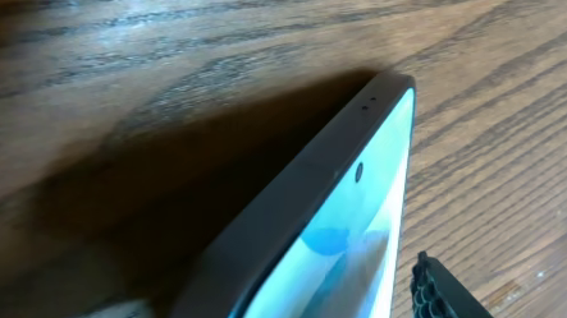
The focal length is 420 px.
the spot at pixel (132, 294) depth estimate (cm) = 9.1
camera-to-spot at pixel (470, 312) distance (cm) = 6.6
spatial distance the spot at pixel (382, 147) to the spot at pixel (470, 312) (cm) = 3.2
camera depth of the spot at pixel (359, 266) (cm) = 8.1
camera depth of the spot at pixel (143, 190) (cm) = 8.1
